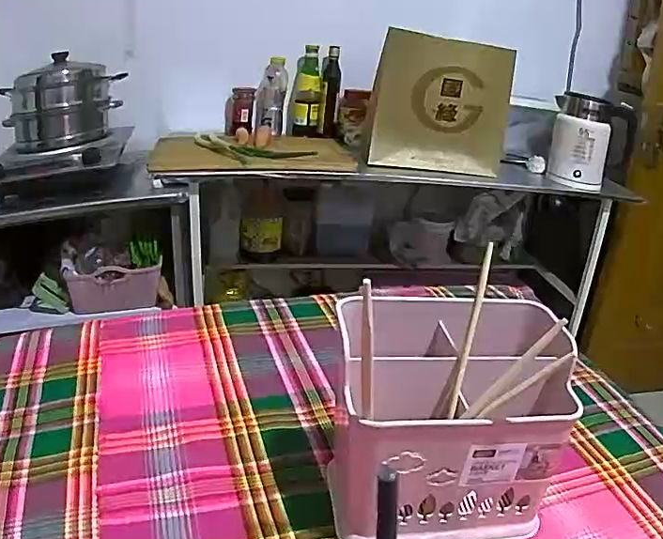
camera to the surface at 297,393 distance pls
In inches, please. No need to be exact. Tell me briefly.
Approximately 20 in.
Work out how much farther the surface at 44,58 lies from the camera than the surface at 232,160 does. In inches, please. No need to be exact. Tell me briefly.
Looks like 7 in.
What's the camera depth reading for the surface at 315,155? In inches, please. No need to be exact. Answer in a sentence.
It's roughly 47 in from the lens.
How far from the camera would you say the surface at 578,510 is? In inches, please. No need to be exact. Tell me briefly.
About 15 in from the camera.
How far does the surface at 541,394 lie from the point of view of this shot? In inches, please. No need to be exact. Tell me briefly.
Around 14 in.
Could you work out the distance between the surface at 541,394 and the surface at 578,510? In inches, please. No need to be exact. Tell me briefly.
Just about 4 in.
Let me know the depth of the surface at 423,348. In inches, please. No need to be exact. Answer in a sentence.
The camera is 15 in from the surface at 423,348.
